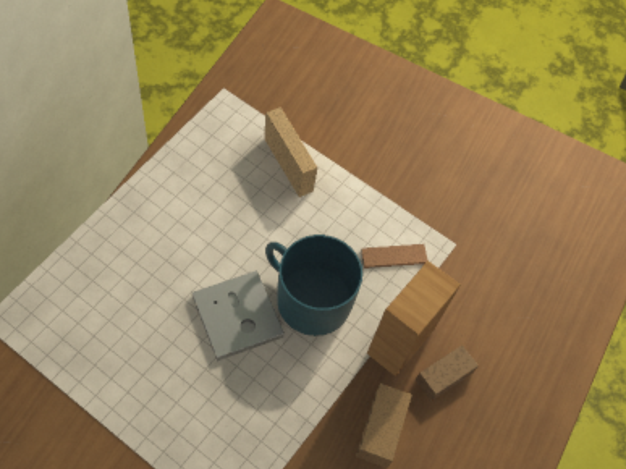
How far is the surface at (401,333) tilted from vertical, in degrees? About 1°.
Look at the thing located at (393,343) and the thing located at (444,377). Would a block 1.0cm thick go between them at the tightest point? Yes.
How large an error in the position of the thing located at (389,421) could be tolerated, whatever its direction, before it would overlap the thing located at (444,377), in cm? About 2.5cm.
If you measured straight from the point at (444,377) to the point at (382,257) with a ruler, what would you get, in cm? About 17.1cm.
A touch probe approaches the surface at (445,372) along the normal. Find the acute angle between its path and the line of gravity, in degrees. About 1°.
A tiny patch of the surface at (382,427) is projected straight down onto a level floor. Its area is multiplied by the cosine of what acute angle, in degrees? About 0°.
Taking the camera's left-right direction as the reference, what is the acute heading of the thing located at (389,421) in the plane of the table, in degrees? About 72°.
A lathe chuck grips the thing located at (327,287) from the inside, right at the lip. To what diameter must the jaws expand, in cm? About 9.0cm.
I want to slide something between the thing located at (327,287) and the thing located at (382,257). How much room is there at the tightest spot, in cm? About 3.2cm.
